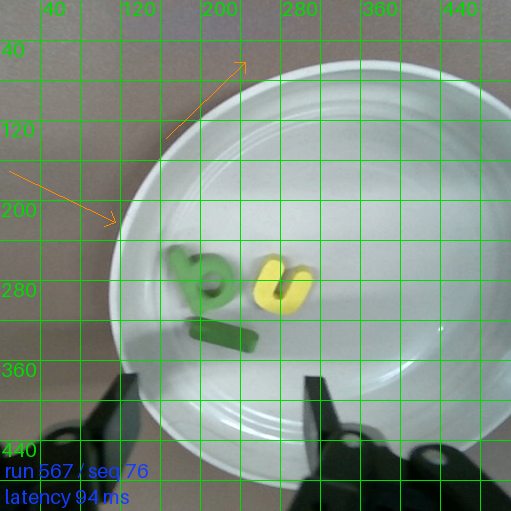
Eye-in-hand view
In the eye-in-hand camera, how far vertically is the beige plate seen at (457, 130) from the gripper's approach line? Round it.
Up: 10 centimetres
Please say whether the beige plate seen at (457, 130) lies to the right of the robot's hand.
Yes
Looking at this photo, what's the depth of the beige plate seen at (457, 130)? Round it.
18 centimetres
